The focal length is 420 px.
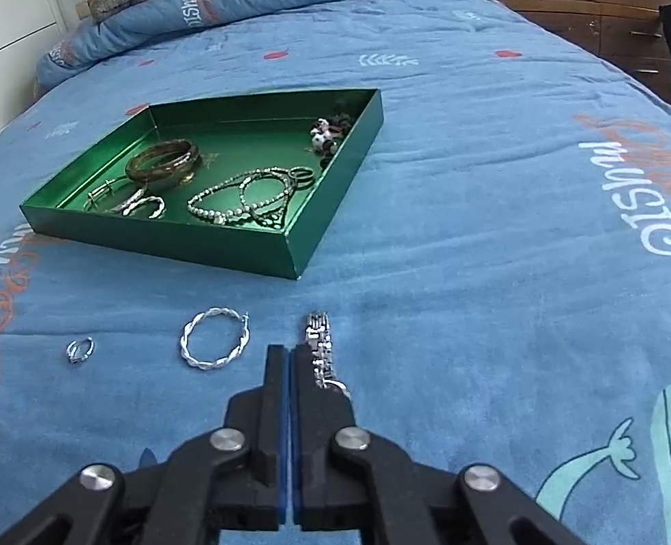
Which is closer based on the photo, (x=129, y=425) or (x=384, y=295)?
(x=129, y=425)

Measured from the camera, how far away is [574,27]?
1.136m

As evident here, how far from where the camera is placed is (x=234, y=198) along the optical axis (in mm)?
316

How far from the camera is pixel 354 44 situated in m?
0.630

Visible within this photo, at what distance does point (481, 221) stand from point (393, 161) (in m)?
0.100

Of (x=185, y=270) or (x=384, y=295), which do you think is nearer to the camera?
(x=384, y=295)

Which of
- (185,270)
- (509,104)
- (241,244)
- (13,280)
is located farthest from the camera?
(509,104)

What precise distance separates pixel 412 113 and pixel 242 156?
0.173 m

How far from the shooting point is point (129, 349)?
220 mm

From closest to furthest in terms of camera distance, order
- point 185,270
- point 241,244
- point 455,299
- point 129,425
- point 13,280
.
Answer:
1. point 129,425
2. point 455,299
3. point 241,244
4. point 185,270
5. point 13,280

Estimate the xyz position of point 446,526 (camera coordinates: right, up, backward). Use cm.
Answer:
(2.1, -4.5, -6.3)

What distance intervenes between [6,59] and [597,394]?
1.925 metres

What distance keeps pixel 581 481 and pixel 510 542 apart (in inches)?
4.85

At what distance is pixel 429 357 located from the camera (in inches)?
7.66

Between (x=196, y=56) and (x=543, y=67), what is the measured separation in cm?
68.0

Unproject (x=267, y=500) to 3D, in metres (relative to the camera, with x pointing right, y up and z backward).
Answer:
(-0.011, -0.040, -0.065)

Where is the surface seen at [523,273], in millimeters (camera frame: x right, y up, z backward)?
(106, -2, -220)

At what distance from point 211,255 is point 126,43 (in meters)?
1.230

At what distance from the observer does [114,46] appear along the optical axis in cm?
106.3

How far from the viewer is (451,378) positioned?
18.4cm

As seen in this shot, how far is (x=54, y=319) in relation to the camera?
0.247 metres

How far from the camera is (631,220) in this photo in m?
0.230

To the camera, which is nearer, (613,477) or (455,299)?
(613,477)
